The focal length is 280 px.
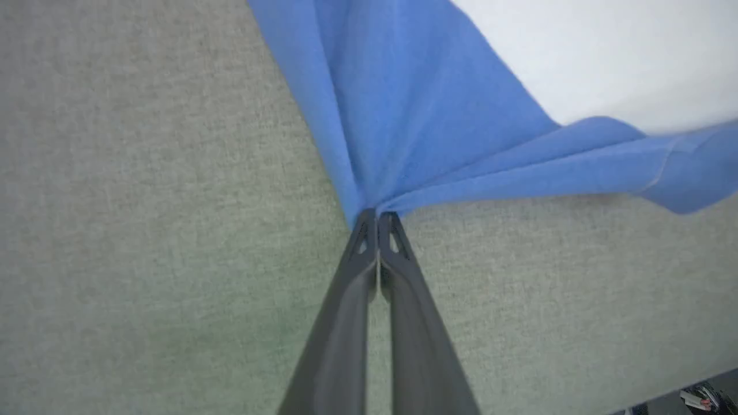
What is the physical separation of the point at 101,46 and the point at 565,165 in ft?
0.625

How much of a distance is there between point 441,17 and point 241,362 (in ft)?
0.516

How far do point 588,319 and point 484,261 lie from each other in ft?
0.176

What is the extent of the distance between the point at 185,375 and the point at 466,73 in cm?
16.4

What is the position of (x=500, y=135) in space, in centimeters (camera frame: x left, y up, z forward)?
(-5.4, 2.6, 11.5)

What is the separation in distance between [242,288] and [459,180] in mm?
94

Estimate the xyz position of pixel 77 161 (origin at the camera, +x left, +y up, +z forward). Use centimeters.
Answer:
(11.3, 1.4, 10.4)

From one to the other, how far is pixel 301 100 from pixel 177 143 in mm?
50

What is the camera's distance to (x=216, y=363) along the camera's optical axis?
0.358ft

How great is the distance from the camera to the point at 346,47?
0.349 ft

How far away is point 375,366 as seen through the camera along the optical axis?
4.46 inches

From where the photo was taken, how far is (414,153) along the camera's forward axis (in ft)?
0.365

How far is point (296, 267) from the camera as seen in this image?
4.24 inches

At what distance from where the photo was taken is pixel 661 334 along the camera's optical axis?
118mm

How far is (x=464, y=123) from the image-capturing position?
0.113m

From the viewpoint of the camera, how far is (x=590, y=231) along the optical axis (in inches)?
4.60

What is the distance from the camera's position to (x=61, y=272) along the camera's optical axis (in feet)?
0.344

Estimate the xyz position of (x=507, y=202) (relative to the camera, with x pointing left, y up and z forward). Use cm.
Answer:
(-5.7, -0.2, 11.5)
